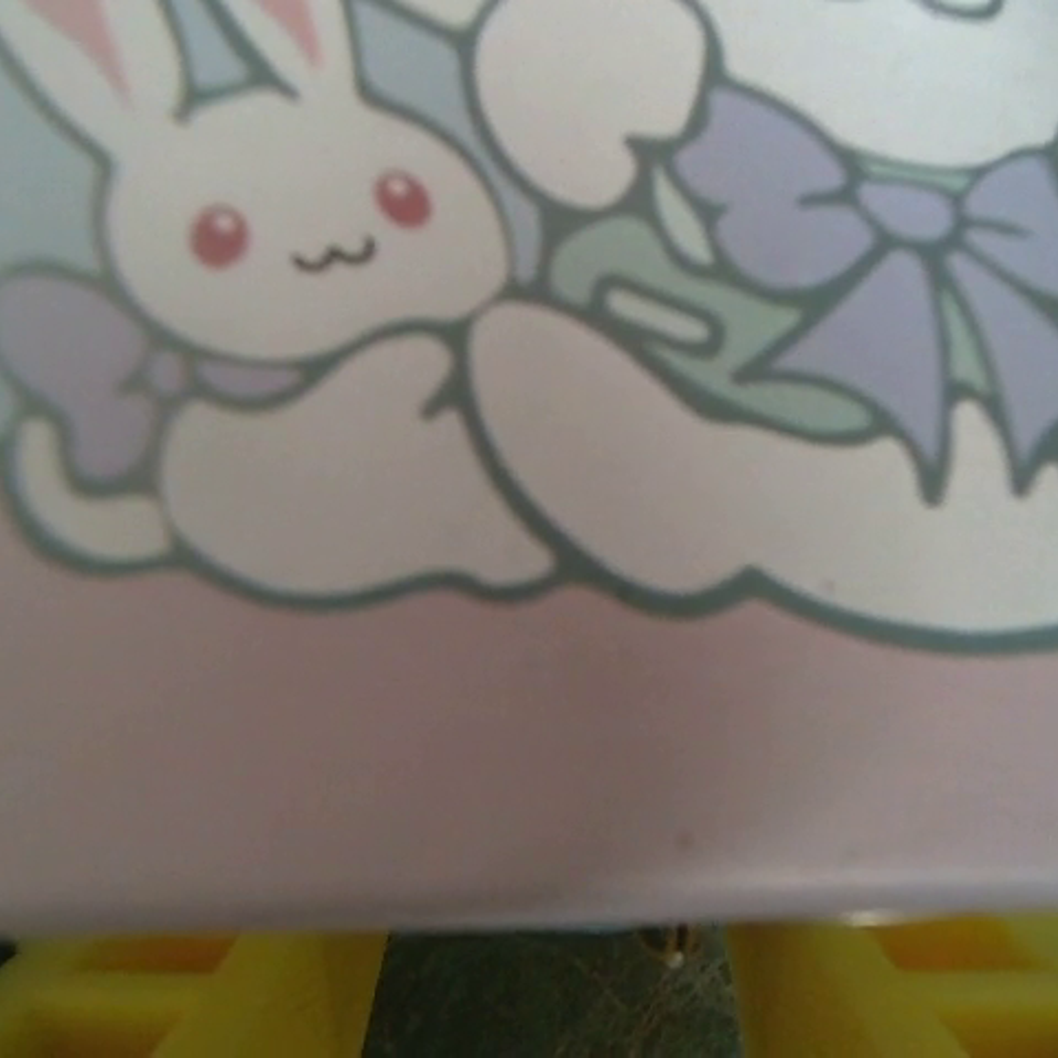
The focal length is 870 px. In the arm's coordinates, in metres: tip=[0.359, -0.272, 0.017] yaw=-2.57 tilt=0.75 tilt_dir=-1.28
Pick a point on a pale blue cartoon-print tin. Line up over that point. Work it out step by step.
Pale blue cartoon-print tin: at (574, 730)
Spot straight below the gripper: (551, 851)
Offset right in the picture ≈ -0.008 m (as if seen from straight overhead; perspective puts the point's pixel right of the landing spot)
Offset up in the picture ≈ 0.011 m
Picture right, in the arm's axes = (cos(yaw), sin(yaw)) = (cos(-2.57), sin(-2.57)) = (-0.841, -0.541)
Picture up, in the arm's axes = (-sin(yaw), cos(yaw)) = (0.541, -0.841)
Move = offset right × picture right + offset up × picture up = -0.008 × (-0.841, -0.541) + 0.011 × (0.541, -0.841) = (0.013, -0.005) m
Goal = tip + move = (0.359, -0.272) + (0.013, -0.005) = (0.372, -0.277) m
Length of the move = √(0.013² + (-0.005)²) = 0.014 m
Lined up already (within 0.02 m)? 0.014 < 0.02, so yes
